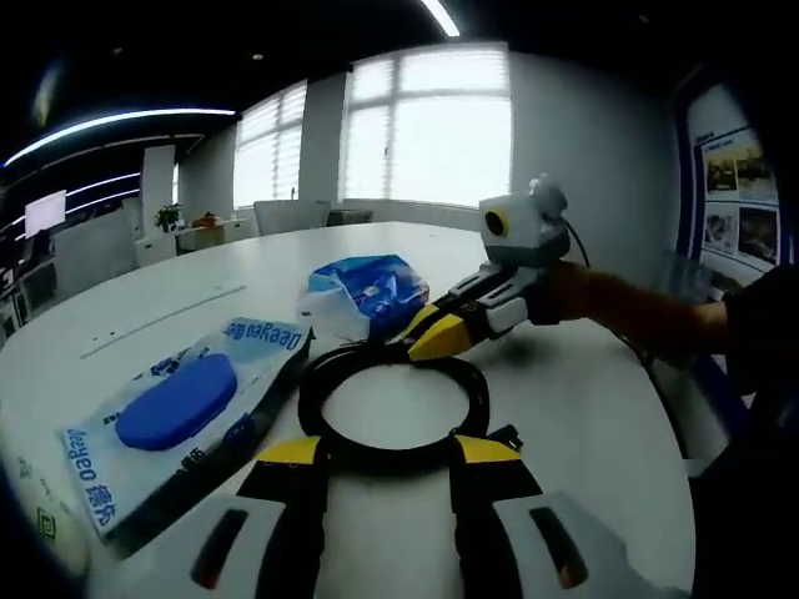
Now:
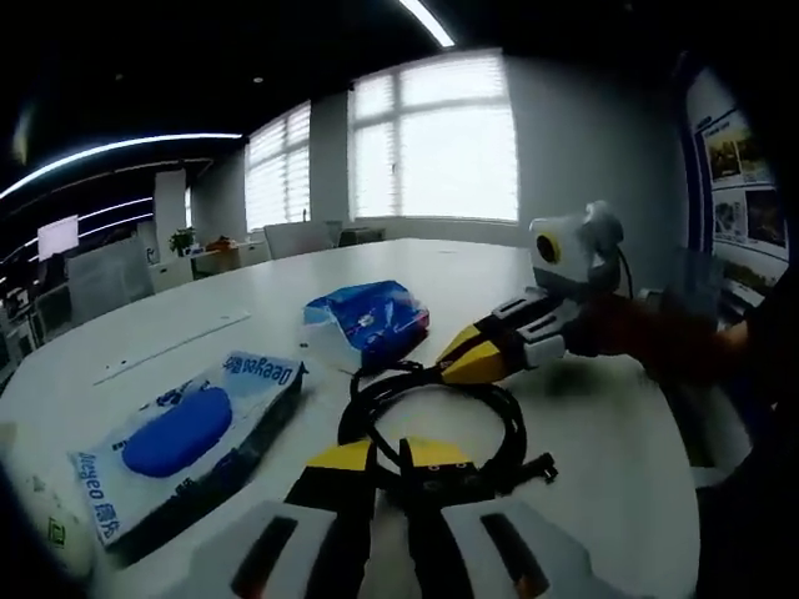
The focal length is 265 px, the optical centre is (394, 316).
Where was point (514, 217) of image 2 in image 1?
hidden
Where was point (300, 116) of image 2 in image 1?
[295, 95]
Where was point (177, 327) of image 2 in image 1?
[169, 297]
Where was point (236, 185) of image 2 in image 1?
[225, 162]
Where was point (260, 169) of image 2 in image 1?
[250, 146]
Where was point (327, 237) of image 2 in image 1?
[317, 216]
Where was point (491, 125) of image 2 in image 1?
[490, 116]
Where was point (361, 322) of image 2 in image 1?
[366, 292]
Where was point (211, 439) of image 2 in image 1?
[216, 407]
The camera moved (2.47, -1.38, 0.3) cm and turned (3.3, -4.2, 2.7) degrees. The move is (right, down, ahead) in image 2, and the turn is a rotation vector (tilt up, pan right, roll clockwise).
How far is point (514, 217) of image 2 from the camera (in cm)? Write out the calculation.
Match in image 1: hidden, so can't triangulate
Estimated depth ≈ 189.7 cm
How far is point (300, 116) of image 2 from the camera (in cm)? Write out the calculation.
Match in image 1: (295, 95)
Lens distortion: too large to triangulate
Estimated depth ≈ 270.0 cm
